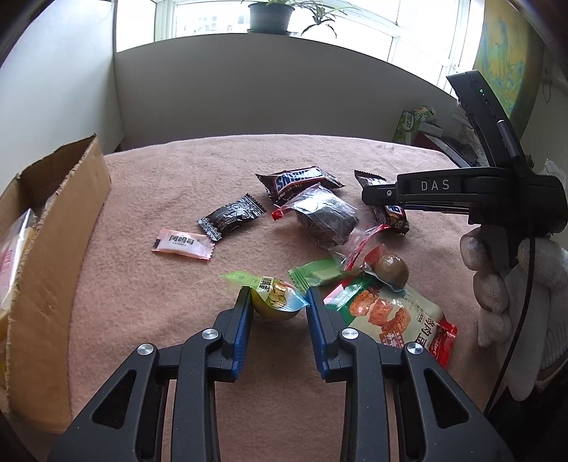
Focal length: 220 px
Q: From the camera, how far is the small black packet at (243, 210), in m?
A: Its depth is about 0.175 meters.
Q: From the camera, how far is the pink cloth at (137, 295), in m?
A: Its depth is about 0.119 meters.
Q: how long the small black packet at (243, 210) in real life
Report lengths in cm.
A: It comes to about 5.1 centimeters.
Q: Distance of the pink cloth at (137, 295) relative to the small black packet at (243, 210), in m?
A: roughly 0.105 meters
